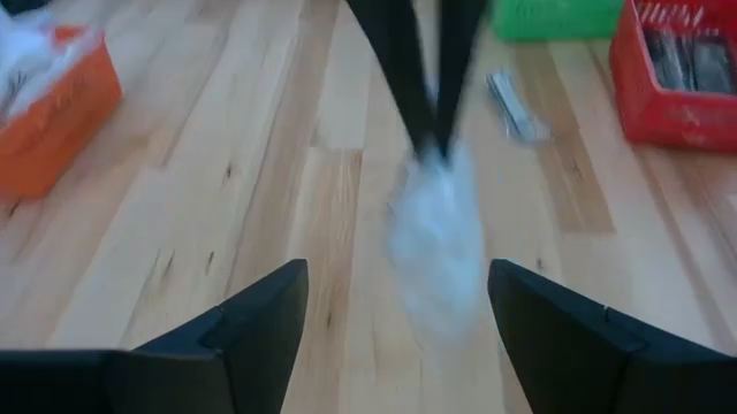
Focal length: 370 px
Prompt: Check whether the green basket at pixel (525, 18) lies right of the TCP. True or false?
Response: True

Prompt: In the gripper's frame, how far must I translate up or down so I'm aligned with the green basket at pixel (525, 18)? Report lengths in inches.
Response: Up by 4.3in

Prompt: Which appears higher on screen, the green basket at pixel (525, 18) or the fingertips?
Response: The green basket at pixel (525, 18)

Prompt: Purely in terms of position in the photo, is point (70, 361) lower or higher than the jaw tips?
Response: Lower

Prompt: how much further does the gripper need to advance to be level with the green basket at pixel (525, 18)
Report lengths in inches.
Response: About 12.2in

